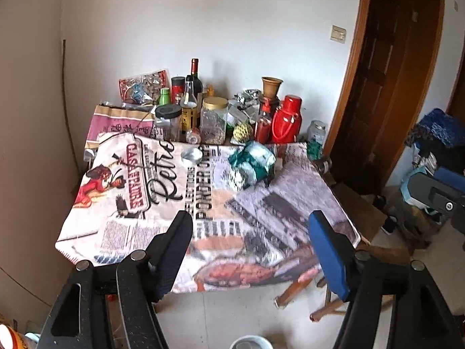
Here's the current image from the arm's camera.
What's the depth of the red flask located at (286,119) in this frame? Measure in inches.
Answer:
Approx. 27.4 in.
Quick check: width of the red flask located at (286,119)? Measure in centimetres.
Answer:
Approx. 10.3 cm.
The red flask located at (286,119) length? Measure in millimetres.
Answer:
Approx. 169 mm.
